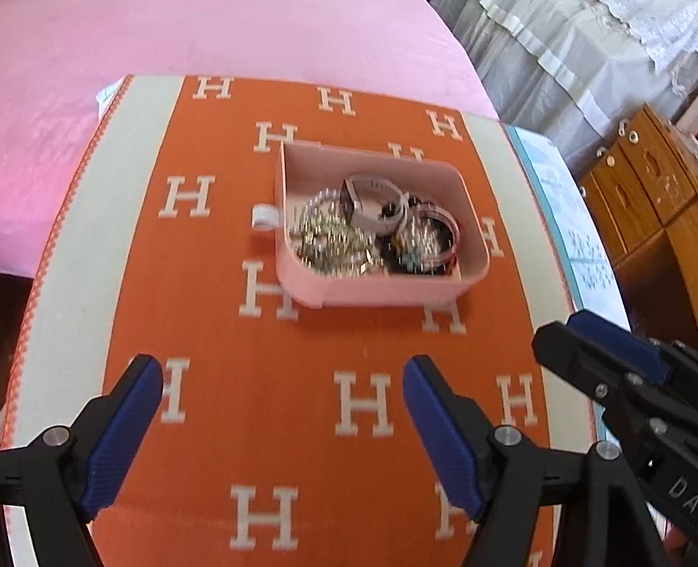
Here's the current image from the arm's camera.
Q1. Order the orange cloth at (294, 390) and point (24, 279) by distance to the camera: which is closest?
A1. The orange cloth at (294, 390)

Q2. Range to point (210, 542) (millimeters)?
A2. 197 millimeters

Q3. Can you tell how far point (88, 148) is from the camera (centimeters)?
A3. 29.9 centimeters

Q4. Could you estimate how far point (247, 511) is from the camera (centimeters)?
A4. 21.5 centimeters

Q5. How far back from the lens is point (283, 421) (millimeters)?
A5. 250 millimeters

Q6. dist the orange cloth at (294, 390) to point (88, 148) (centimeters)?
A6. 30.7 centimeters

